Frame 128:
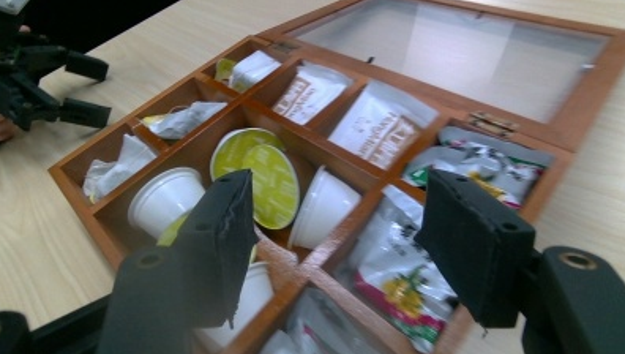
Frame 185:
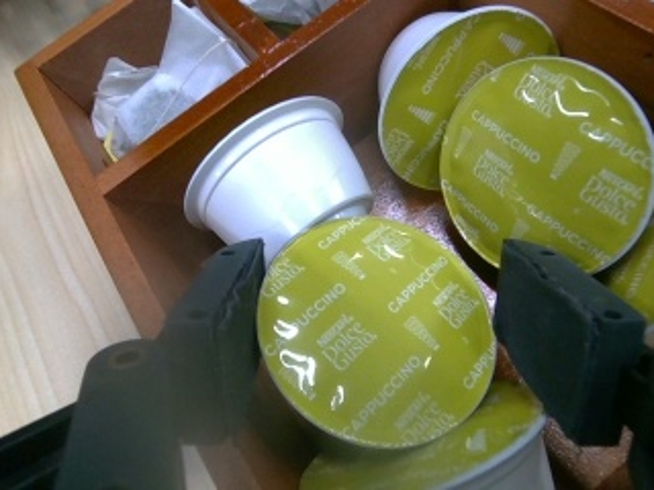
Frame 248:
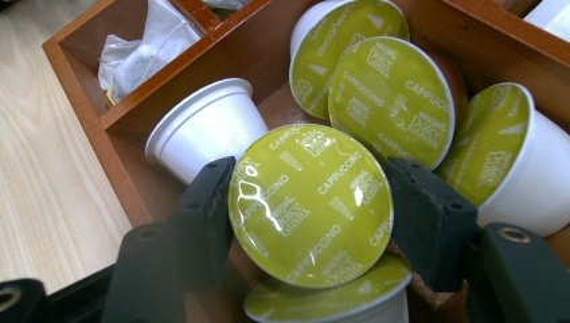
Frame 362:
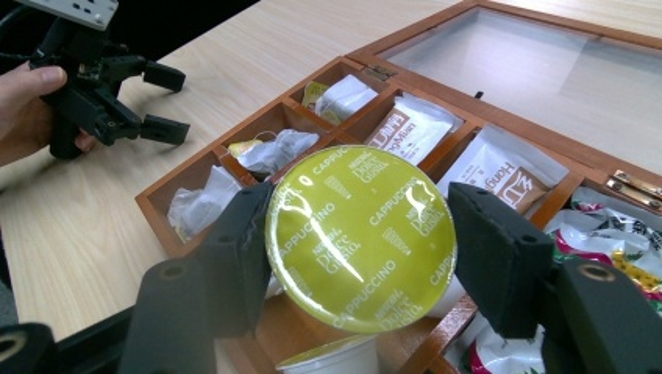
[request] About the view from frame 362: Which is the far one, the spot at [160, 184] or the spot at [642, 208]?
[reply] spot at [160, 184]
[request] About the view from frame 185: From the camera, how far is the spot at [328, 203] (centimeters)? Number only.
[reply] 10.9
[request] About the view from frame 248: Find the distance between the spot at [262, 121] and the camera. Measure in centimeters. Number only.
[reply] 11.5
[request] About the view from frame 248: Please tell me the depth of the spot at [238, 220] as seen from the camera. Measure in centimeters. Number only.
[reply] 7.9
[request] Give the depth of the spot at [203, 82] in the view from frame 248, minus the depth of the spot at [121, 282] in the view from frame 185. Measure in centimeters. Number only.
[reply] 2.1
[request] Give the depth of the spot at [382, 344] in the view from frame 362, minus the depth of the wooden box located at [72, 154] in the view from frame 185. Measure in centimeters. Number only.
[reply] 6.8
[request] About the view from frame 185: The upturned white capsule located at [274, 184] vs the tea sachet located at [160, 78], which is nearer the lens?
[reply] upturned white capsule
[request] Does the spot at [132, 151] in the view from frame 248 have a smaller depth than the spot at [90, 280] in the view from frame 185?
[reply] yes
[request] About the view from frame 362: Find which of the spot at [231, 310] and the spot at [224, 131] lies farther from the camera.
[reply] spot at [224, 131]
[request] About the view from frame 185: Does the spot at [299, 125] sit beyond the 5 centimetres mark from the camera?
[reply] yes
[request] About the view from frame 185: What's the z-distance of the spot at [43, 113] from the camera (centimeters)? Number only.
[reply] 13.2
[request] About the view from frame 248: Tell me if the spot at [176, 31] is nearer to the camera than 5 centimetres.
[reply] no
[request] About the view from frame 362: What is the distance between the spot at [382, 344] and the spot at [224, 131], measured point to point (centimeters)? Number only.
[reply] 24.8
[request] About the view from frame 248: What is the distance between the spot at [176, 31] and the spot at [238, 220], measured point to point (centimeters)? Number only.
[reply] 9.5
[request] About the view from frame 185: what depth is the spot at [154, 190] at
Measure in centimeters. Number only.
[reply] 12.1
